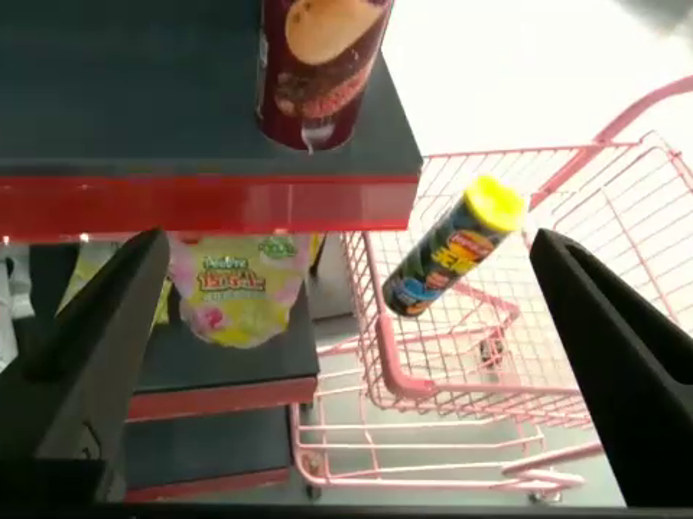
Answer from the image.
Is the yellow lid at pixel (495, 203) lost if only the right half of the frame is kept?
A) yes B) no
B)
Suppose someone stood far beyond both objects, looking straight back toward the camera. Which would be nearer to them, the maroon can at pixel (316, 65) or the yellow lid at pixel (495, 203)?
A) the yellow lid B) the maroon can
A)
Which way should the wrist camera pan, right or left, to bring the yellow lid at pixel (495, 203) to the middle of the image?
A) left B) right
B)
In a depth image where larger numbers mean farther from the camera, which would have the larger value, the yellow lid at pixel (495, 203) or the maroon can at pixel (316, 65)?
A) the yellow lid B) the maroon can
A)
